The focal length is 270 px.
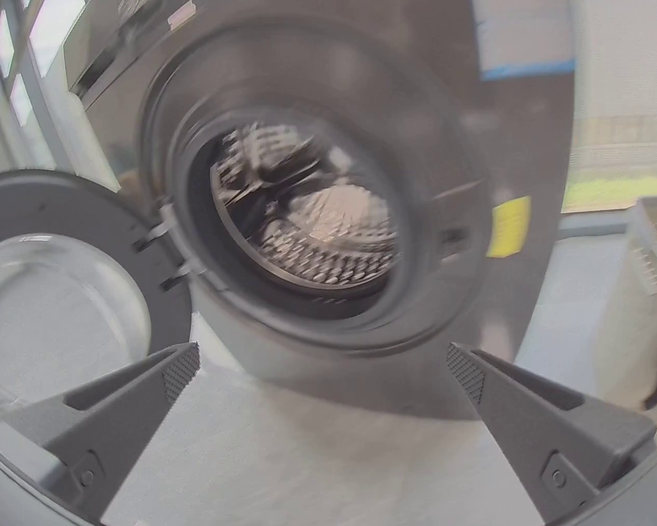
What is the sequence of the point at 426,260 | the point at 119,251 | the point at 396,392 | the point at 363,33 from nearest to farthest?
the point at 363,33, the point at 426,260, the point at 119,251, the point at 396,392

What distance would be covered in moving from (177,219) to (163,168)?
0.276 feet

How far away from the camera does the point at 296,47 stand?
6.26 inches

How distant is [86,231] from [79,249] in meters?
0.03

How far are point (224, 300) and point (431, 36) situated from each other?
1.556ft

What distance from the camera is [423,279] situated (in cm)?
27.9

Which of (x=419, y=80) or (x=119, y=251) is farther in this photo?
(x=119, y=251)

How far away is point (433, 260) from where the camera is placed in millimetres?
259

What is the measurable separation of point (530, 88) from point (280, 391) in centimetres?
74.2

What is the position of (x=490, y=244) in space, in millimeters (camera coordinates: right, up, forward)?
(144, 12, 220)

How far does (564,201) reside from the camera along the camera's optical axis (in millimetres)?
174

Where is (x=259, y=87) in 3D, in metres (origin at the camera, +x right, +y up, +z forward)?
(-0.059, 0.147, 0.192)

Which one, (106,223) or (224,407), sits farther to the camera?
(224,407)

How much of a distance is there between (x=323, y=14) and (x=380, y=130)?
9.6 centimetres

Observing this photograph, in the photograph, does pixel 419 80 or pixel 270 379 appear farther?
pixel 270 379

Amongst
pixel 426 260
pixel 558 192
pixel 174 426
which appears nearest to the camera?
pixel 558 192

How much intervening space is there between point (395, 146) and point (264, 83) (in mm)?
122

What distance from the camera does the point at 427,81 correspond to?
0.15 metres

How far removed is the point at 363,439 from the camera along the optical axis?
53.2 centimetres

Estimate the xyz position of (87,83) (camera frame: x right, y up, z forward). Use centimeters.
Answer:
(-34.0, 23.4, 23.4)

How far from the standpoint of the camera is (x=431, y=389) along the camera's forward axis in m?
0.42

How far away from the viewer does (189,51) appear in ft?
0.58

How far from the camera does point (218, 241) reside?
412mm
